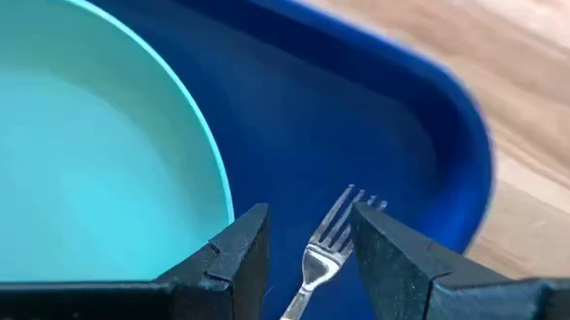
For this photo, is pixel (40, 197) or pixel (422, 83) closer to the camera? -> pixel (422, 83)
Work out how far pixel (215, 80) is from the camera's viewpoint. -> 190 millimetres
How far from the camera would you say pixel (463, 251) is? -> 166 millimetres
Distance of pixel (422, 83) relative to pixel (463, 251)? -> 92 millimetres
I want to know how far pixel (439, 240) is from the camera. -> 169 millimetres
